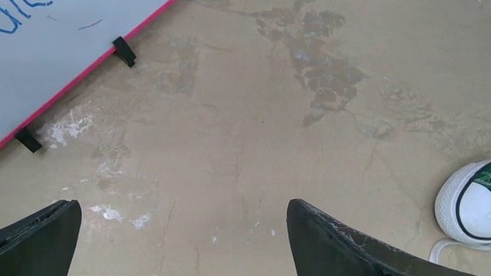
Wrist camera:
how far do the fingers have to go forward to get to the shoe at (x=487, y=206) 13.9 centimetres.
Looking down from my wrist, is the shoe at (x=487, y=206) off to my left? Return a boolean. False
